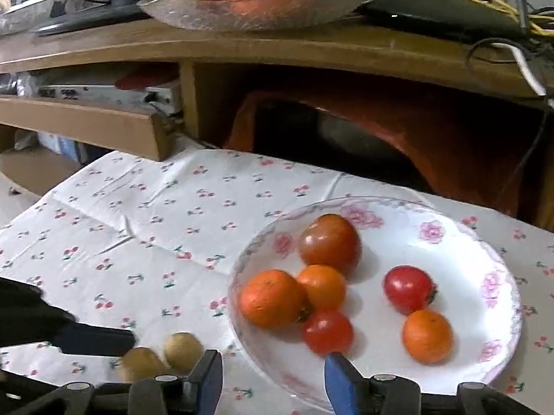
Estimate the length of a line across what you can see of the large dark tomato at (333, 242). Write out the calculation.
Physical span ≈ 4.1 cm
Opposite edges: (302, 234), (361, 250)
Span in the image = √((361 - 302)² + (250 - 234)²) = 61 px
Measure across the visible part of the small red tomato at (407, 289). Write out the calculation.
Physical span ≈ 2.9 cm
Opposite edges: (390, 303), (426, 274)
Span in the image = √((426 - 390)² + (303 - 274)²) = 46 px
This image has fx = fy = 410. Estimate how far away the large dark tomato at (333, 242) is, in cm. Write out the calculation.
Distance from the camera = focal length × physical span / span in the image = 410 × 4.1 / 61 = 27.6 cm
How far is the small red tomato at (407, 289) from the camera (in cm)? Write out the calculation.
Distance from the camera = focal length × physical span / span in the image = 410 × 2.9 / 46 = 25.8 cm
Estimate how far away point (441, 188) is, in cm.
38.9
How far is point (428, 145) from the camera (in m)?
0.38
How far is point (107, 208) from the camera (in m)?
0.37
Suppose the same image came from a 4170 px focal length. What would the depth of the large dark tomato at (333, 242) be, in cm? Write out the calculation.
Distance from the camera = focal length × physical span / span in the image = 4170 × 4.1 / 61 = 280.3 cm
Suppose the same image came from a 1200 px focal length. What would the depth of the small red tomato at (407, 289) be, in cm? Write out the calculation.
Distance from the camera = focal length × physical span / span in the image = 1200 × 2.9 / 46 = 75.7 cm
